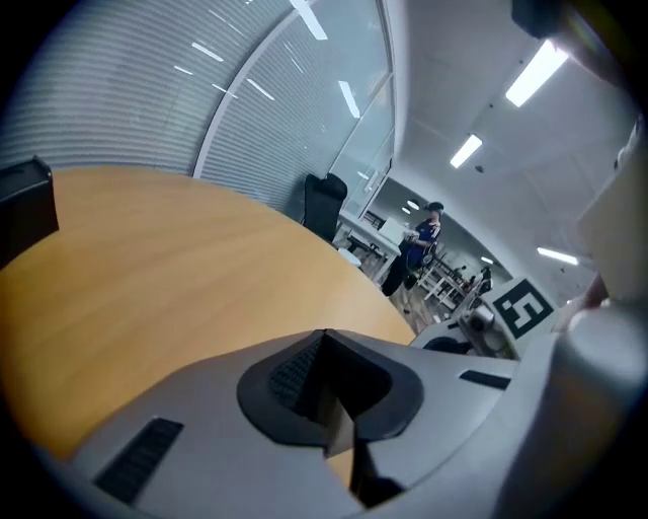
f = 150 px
What distance is point 234,167 from the camera at in centimetres? Just the number.
=> 61.9
i need the depth for point 253,155
Give it in centimetres. Just the number.
=> 65.8
Estimate the true distance between point 397,298 and point 253,155. Give it in centimetres. Just the number.
=> 282.6
